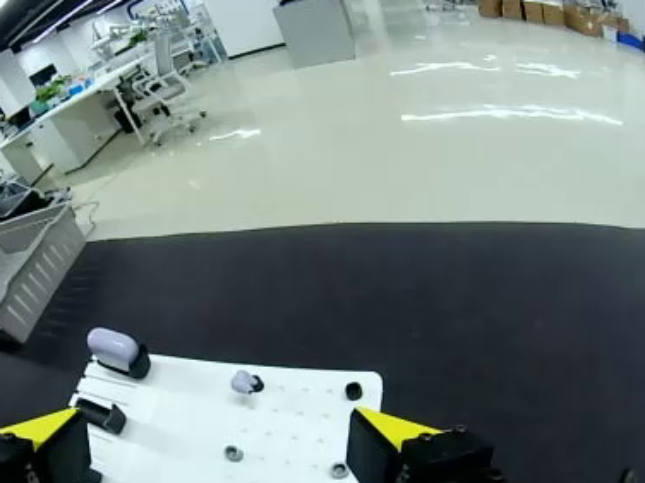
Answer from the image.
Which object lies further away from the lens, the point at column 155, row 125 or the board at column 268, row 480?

The point at column 155, row 125

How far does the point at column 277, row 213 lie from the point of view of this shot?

1798 millimetres

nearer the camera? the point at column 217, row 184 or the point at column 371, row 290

The point at column 371, row 290

